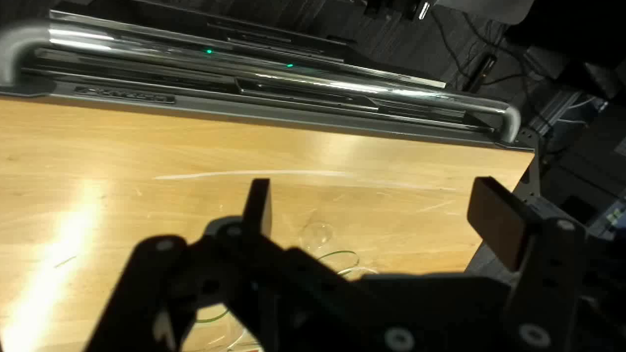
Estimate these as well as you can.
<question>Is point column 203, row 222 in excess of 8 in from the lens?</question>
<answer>yes</answer>
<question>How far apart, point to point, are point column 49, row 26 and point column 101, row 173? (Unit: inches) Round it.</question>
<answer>My estimate is 5 in.</answer>
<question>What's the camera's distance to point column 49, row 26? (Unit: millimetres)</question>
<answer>Its depth is about 309 mm.</answer>
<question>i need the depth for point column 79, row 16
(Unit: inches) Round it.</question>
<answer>Point column 79, row 16 sits about 14 in away.</answer>
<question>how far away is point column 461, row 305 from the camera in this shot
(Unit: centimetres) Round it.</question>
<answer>It's about 9 cm away.</answer>
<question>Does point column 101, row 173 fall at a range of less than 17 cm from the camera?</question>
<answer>no</answer>
